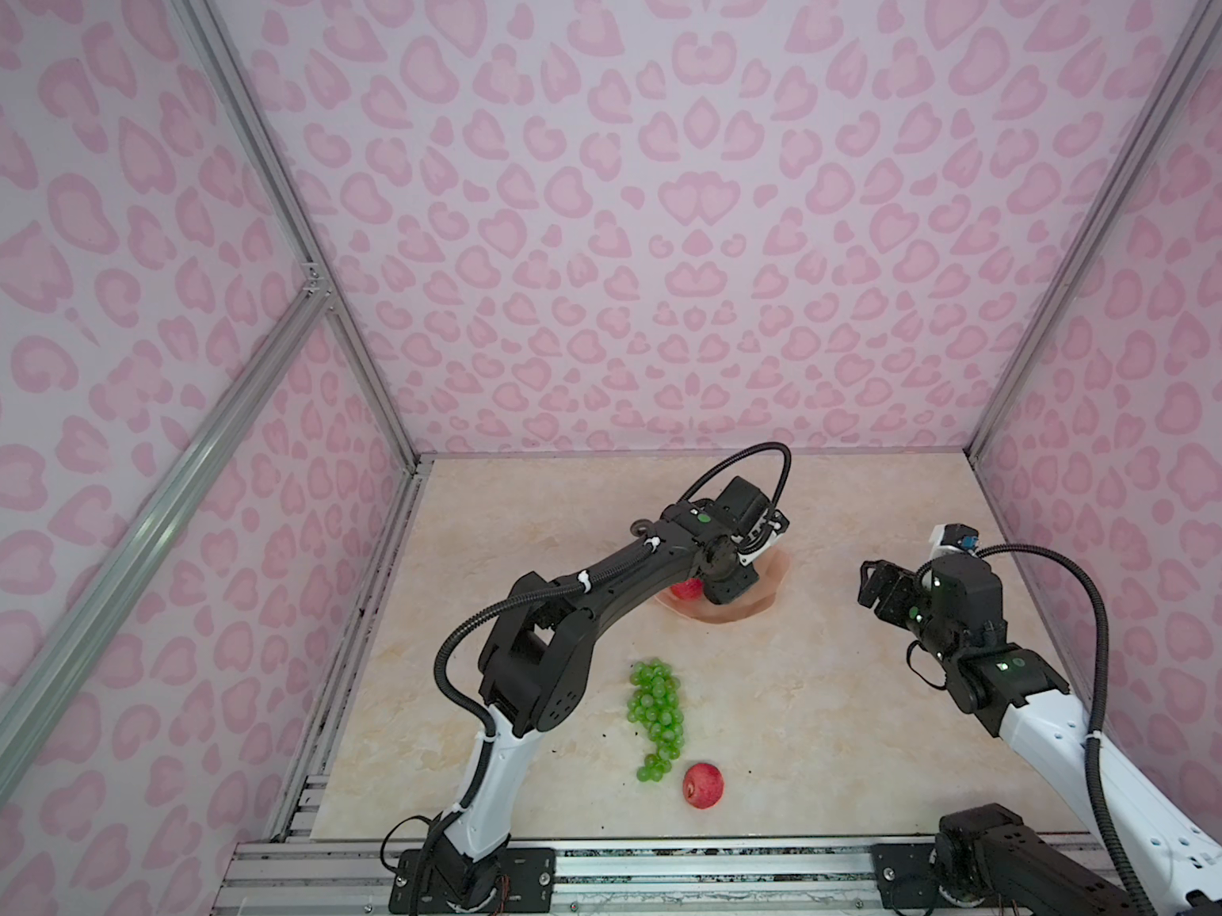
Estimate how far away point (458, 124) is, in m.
0.815
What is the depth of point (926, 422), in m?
1.216
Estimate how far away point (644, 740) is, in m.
0.853
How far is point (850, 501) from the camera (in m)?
1.170
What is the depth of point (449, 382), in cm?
113.8
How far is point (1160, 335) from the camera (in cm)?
81.7
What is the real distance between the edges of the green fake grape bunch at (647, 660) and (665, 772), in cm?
15.6
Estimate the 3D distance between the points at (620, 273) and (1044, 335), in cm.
73.4
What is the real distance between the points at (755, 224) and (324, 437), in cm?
78.3
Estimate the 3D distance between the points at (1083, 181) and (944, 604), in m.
0.696
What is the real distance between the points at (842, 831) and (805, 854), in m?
0.059
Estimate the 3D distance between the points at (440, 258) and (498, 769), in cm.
77.4
